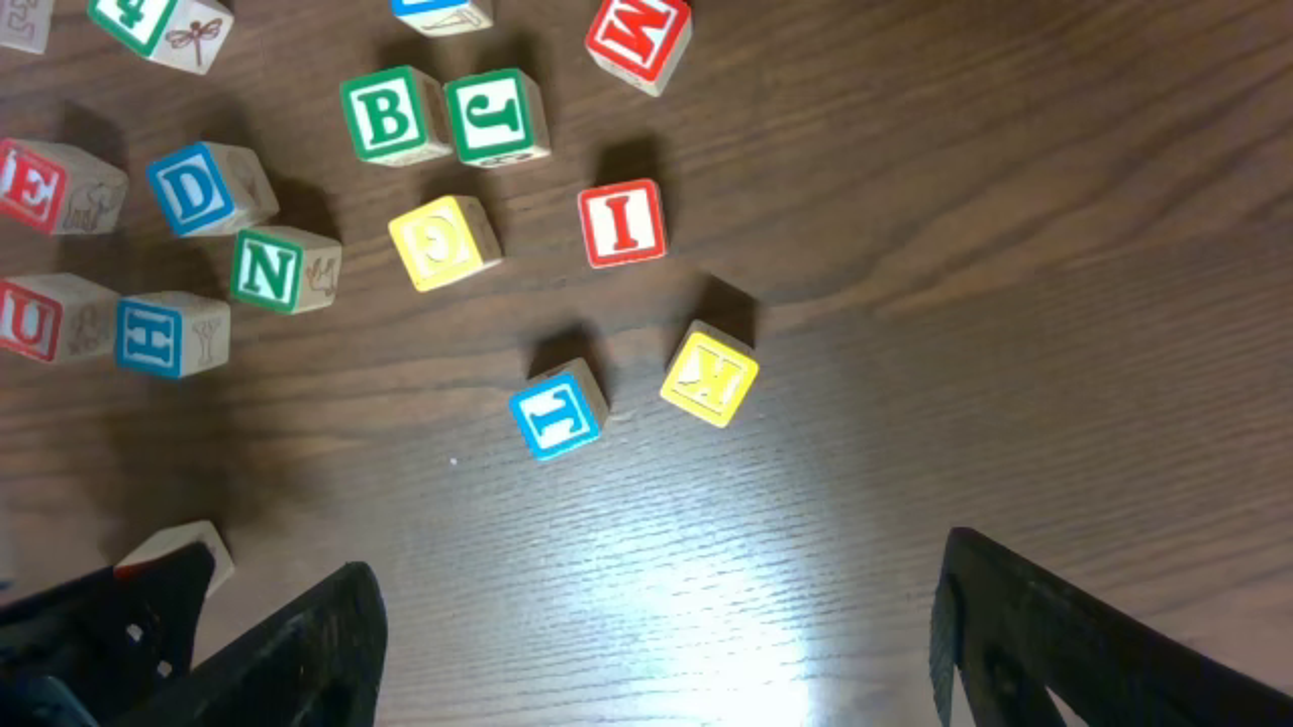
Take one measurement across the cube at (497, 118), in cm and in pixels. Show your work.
Physical span ~ 3.3 cm
Opposite edges: (488, 72), (507, 163)
Span in the image = sqrt((507 - 488)**2 + (163 - 72)**2) = 93 px
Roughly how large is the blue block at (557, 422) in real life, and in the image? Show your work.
Physical span ~ 3.0 cm
Opposite edges: (540, 382), (569, 449)
Span in the image = sqrt((569 - 540)**2 + (449 - 382)**2) = 73 px
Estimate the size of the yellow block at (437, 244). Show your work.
Physical span ~ 3.7 cm
Opposite edges: (404, 260), (487, 222)
Span in the image = sqrt((487 - 404)**2 + (260 - 222)**2) = 91 px
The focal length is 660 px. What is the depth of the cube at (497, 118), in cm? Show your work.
Distance = focal length * physical span / span in the image = 660 * 3.3 / 93 = 23.4 cm
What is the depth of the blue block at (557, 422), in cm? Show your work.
Distance = focal length * physical span / span in the image = 660 * 3.0 / 73 = 27.1 cm
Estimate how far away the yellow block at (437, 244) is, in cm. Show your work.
Distance = focal length * physical span / span in the image = 660 * 3.7 / 91 = 26.8 cm
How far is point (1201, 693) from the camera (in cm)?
5.4
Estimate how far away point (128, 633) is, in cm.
25.6
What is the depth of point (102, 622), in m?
0.24
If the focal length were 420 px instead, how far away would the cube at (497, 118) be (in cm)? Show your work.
Distance = focal length * physical span / span in the image = 420 * 3.3 / 93 = 14.9 cm
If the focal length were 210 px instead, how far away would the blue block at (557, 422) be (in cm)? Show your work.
Distance = focal length * physical span / span in the image = 210 * 3.0 / 73 = 8.6 cm
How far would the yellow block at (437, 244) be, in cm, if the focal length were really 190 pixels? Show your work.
Distance = focal length * physical span / span in the image = 190 * 3.7 / 91 = 7.7 cm
